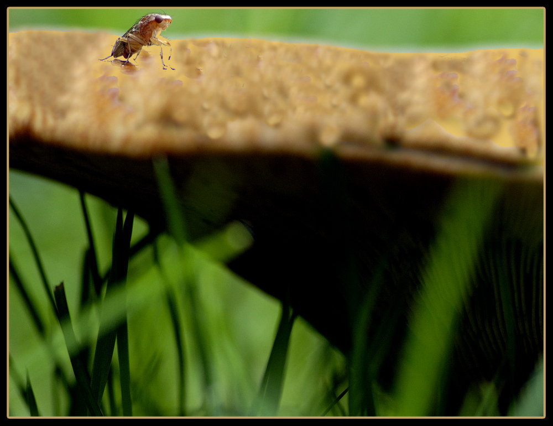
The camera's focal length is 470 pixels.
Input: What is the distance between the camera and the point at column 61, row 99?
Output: 0.035m
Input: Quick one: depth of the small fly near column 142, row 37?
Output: 0.045m
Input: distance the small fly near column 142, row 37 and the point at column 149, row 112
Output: 0.017m
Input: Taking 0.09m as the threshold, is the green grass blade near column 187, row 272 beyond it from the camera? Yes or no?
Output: no
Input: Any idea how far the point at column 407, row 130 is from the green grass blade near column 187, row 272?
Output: 0.024m
